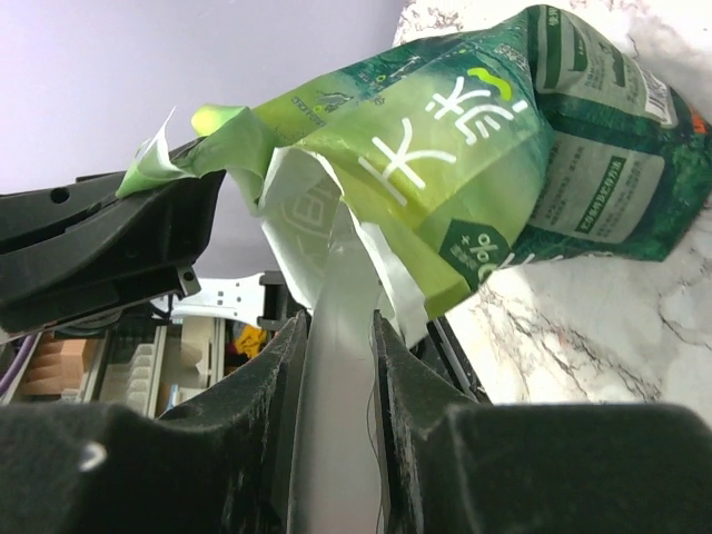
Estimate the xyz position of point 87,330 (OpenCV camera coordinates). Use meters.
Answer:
(-0.192, 0.044, 0.306)

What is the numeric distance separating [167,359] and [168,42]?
2.260 metres

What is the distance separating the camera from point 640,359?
23.2 centimetres

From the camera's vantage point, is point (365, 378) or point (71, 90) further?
point (71, 90)

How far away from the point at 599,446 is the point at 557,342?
28.1 centimetres

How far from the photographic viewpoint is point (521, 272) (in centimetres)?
32.5

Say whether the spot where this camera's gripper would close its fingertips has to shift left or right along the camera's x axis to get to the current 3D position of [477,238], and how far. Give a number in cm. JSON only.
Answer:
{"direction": "right", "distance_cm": 4.8}

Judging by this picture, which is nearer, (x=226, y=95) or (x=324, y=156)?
(x=324, y=156)

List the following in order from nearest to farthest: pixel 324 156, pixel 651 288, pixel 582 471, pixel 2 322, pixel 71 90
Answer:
pixel 582 471
pixel 324 156
pixel 2 322
pixel 651 288
pixel 71 90

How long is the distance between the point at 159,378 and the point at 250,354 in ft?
1.726

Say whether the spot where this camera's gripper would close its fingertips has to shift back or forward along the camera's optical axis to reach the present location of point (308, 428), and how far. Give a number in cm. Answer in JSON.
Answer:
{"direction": "back", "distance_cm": 4.4}

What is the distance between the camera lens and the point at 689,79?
0.714 feet

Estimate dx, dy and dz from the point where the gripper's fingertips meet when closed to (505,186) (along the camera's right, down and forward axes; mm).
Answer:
(59, -50, 8)

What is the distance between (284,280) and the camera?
0.481m

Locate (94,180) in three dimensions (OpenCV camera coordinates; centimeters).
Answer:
(-12.6, -4.2, 20.6)

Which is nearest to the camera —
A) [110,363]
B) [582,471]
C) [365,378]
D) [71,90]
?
[582,471]

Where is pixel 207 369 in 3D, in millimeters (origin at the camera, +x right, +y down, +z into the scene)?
(-858, 569, 2466)

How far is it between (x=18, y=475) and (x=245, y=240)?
77.3cm

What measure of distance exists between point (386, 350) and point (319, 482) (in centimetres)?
3.4

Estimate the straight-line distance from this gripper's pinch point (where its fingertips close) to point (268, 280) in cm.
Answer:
35.3

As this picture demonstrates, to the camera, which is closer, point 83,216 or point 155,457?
point 155,457

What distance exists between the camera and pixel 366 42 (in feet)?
2.019

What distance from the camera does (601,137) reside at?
0.633 feet

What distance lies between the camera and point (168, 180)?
0.199 m

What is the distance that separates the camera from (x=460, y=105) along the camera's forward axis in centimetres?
16.5

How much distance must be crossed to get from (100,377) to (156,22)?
2230 millimetres

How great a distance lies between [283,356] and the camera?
0.107 metres
